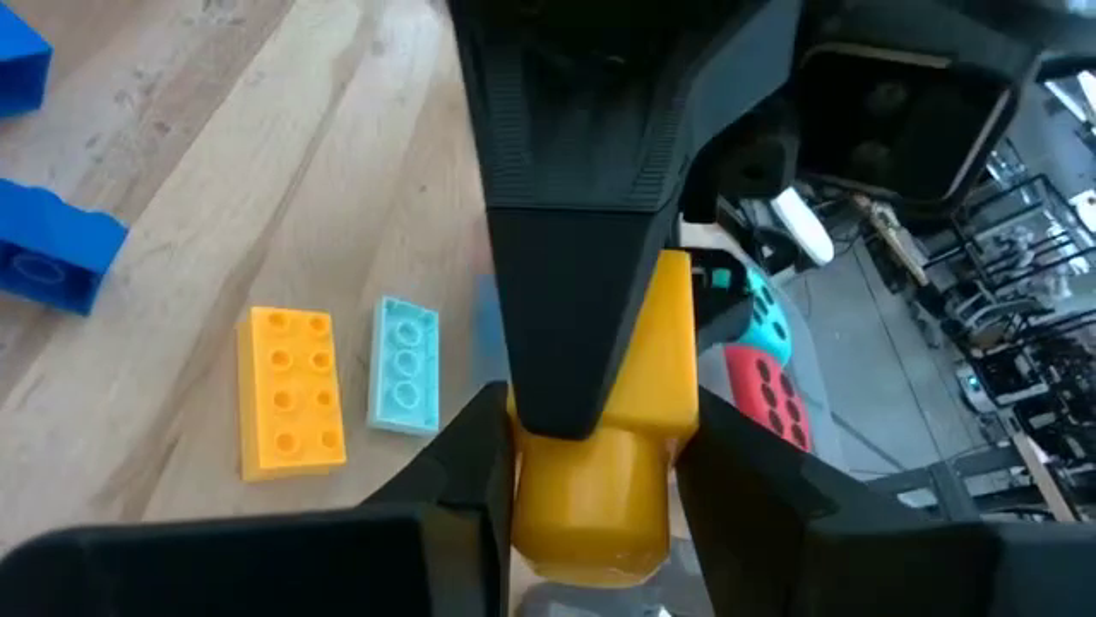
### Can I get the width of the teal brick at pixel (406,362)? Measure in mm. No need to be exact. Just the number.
33

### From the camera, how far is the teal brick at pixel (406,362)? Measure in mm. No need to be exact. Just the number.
258

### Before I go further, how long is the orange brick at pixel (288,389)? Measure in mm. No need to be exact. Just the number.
63

